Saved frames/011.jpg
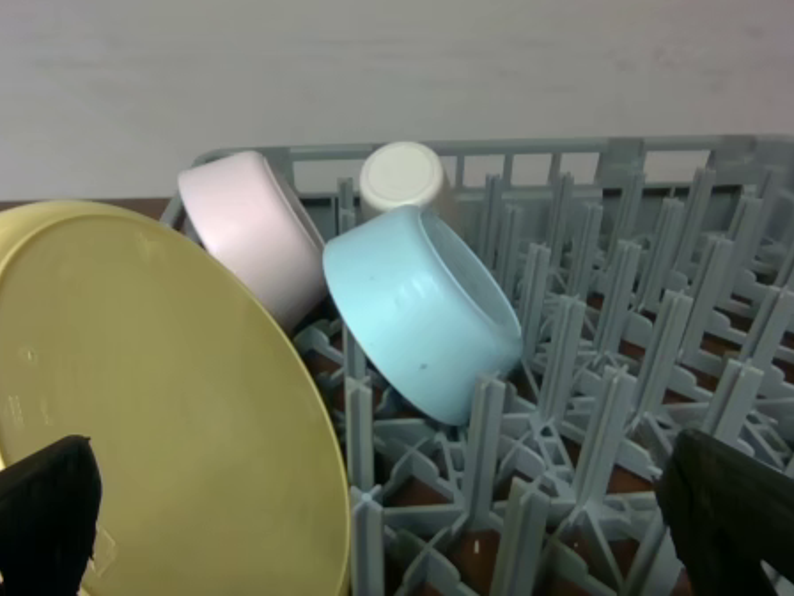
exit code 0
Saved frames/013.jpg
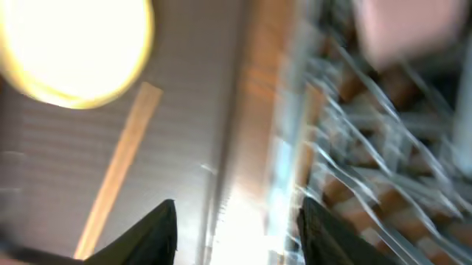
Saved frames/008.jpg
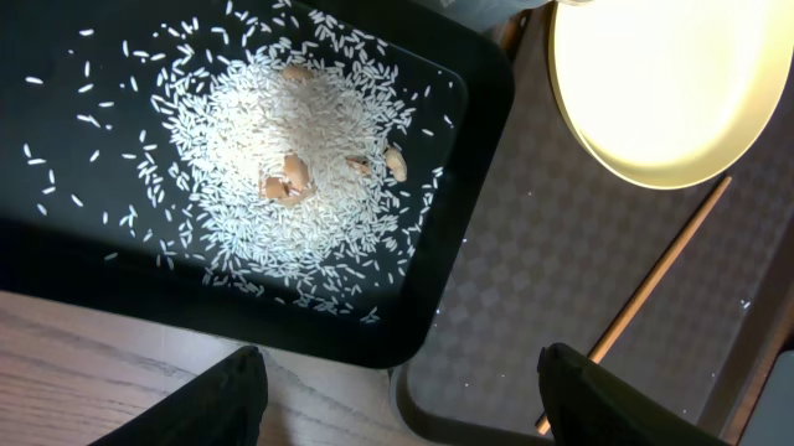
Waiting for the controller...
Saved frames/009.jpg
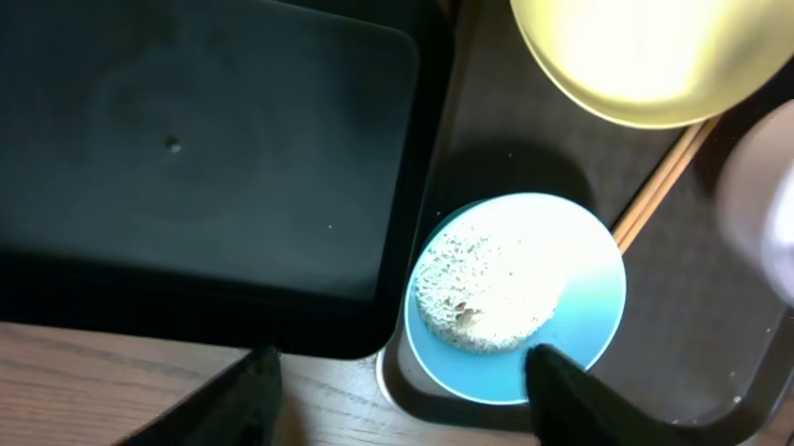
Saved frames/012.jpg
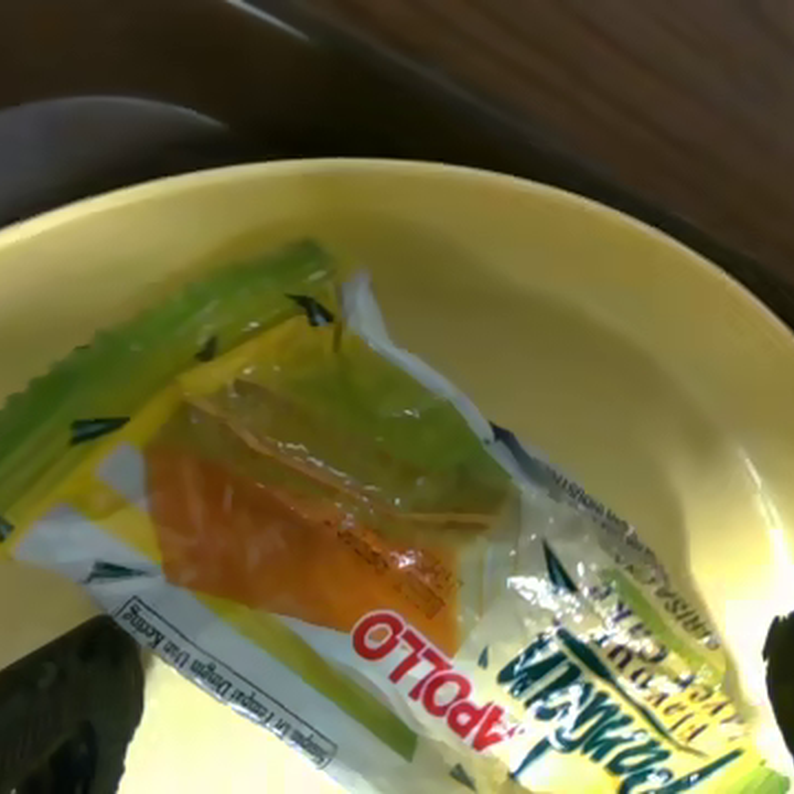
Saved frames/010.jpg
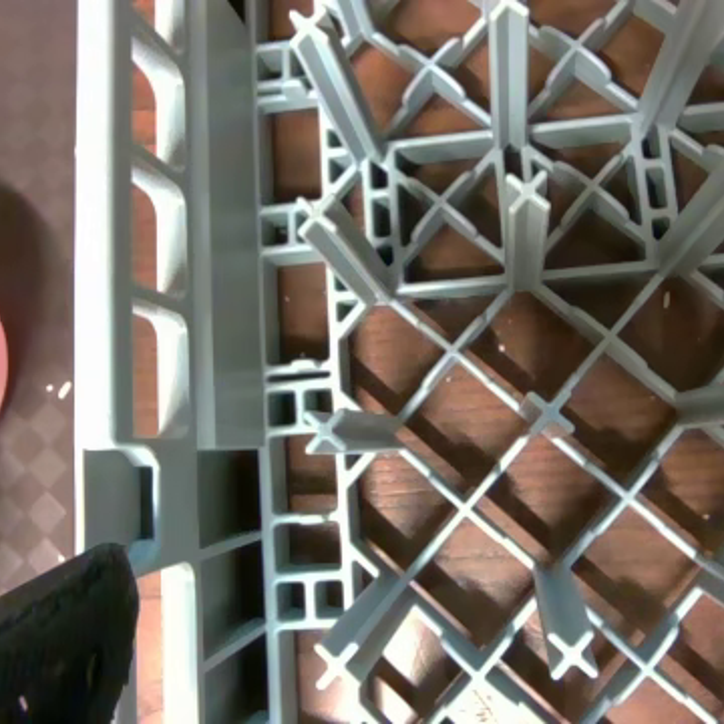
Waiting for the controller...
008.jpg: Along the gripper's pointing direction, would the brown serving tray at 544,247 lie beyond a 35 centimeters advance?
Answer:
no
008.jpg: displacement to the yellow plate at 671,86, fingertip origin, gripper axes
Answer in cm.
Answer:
right: 18.9 centimeters, up: 3.6 centimeters, forward: 22.2 centimeters
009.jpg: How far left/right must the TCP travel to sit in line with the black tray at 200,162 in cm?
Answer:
left: 11.0 centimeters
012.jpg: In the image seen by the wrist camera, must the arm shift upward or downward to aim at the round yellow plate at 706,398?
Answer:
up
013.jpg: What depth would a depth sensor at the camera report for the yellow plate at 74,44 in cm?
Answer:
29.0 centimeters
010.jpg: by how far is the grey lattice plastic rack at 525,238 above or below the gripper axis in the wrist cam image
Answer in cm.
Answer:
up: 2.6 centimeters
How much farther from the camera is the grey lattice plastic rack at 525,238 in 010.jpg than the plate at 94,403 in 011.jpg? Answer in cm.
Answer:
3.1 centimeters
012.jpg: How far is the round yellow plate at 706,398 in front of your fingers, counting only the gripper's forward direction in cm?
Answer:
2.8 centimeters
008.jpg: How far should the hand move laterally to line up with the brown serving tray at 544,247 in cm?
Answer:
right: 10.1 centimeters
